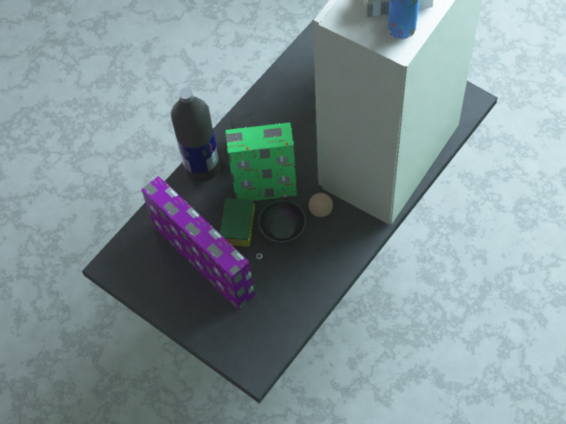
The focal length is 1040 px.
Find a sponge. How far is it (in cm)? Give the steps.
Location: (237, 221)
Edges: (222, 220), (252, 223)
Apparent span = √((252 - 222)² + (223 - 220)²) = 30 px
Physical span ≈ 7.0 cm
Distance = focal length × physical span / apparent span = 1040 × 7.0 / 30 = 242.7 cm
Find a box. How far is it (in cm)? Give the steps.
Location: (262, 162)
Edges: (230, 166), (293, 159)
Apparent span = √((293 - 230)² + (166 - 159)²) = 63 px
Physical span ≈ 14.3 cm
Distance = focal length × physical span / apparent span = 1040 × 14.3 / 63 = 236.1 cm
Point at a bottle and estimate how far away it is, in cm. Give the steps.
Location: (195, 137)
Edges: (176, 139), (212, 130)
Apparent span = √((212 - 176)² + (139 - 130)²) = 37 px
Physical span ≈ 8.5 cm
Distance = focal length × physical span / apparent span = 1040 × 8.5 / 37 = 238.9 cm
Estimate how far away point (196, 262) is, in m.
2.358
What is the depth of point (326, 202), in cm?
241.1
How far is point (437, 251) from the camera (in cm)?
314.4
